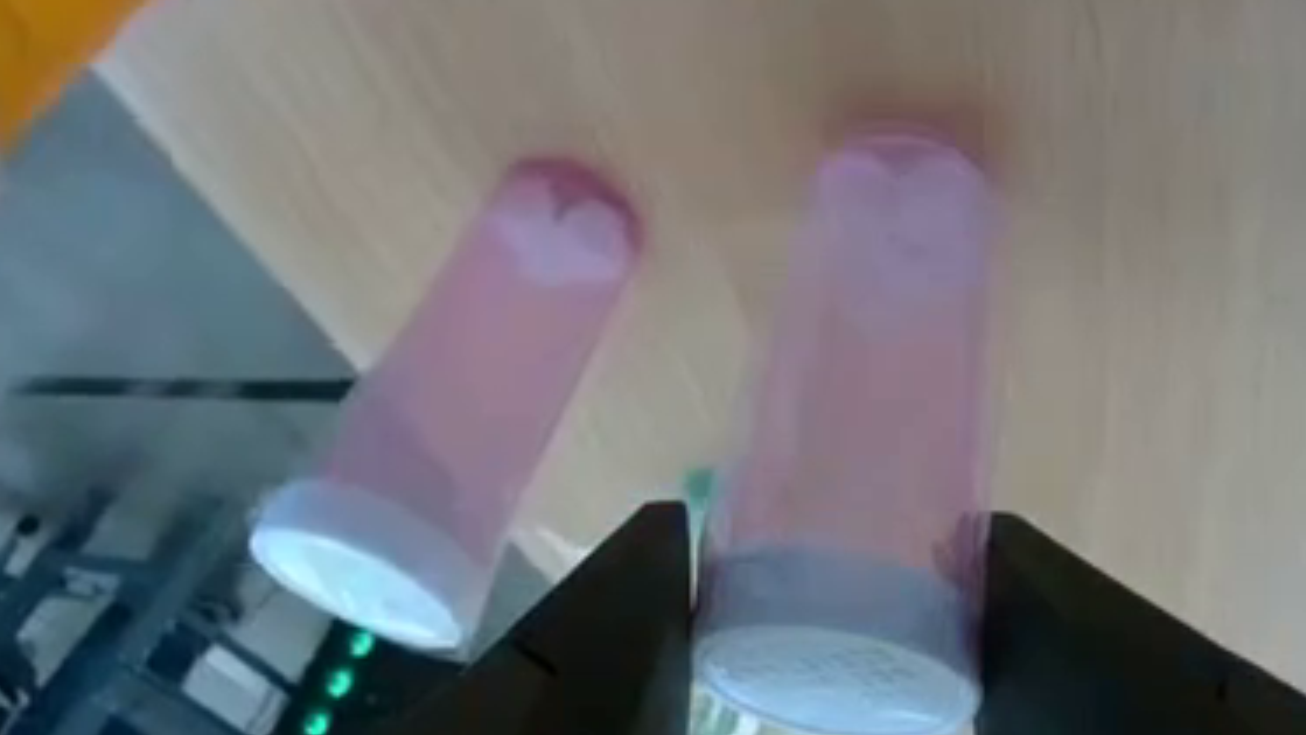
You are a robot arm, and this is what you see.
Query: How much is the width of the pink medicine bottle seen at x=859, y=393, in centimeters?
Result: 2.1 cm.
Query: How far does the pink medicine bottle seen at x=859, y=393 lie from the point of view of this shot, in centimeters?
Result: 10.3 cm.
